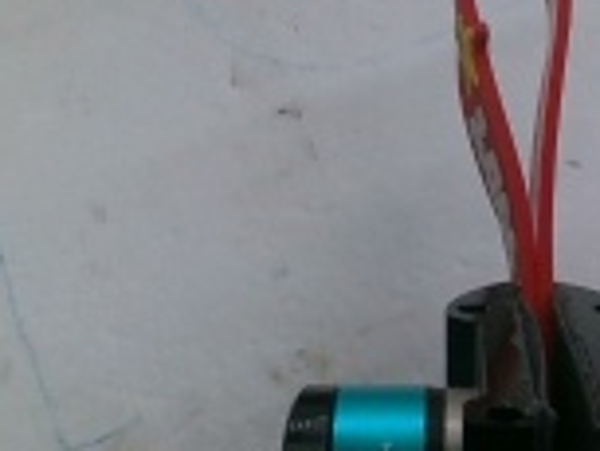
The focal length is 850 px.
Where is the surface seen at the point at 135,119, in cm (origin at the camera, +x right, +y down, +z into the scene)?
(-3.1, -2.1, 18.1)

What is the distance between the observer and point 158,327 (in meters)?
0.156

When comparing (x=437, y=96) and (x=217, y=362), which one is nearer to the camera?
(x=217, y=362)

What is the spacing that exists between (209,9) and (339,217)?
0.060 metres

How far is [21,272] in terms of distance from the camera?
168 mm

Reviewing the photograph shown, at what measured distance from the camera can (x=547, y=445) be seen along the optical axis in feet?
0.254

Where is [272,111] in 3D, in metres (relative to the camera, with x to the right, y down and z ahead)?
(-0.004, -0.022, 0.176)

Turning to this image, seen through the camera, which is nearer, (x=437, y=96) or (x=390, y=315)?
(x=390, y=315)

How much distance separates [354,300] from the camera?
151mm

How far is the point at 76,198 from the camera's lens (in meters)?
0.174

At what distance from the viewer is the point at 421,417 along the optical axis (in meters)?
0.083

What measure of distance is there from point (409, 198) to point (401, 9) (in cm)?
4.6

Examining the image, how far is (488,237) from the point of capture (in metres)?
0.152

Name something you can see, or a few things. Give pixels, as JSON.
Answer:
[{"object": "red strap", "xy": [511, 84]}]

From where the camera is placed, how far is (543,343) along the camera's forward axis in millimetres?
99

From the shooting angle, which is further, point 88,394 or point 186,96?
point 186,96

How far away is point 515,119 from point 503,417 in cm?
9.7

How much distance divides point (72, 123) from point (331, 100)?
0.052 meters
